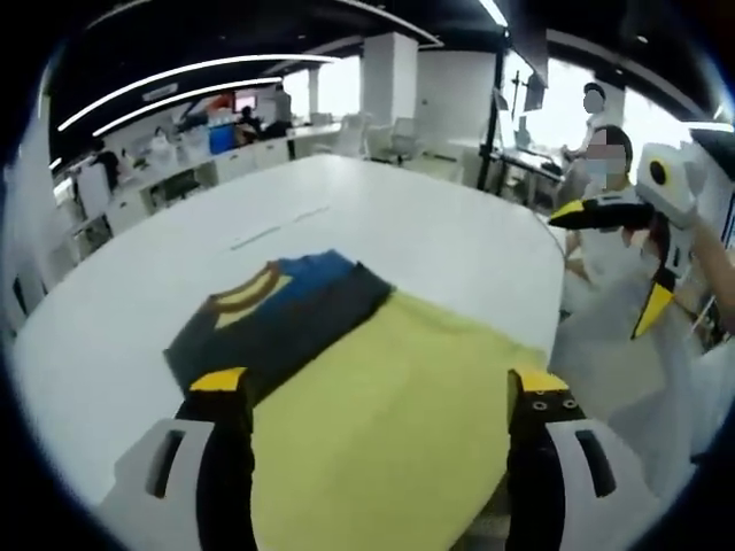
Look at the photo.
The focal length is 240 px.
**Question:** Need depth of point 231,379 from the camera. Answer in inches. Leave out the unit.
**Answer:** 3.3

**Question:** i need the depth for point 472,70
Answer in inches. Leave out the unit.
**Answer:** 126.2

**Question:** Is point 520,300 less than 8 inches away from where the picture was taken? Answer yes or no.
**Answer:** No.

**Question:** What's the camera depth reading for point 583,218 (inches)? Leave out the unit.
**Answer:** 7.4

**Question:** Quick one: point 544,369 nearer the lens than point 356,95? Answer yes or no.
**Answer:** Yes.

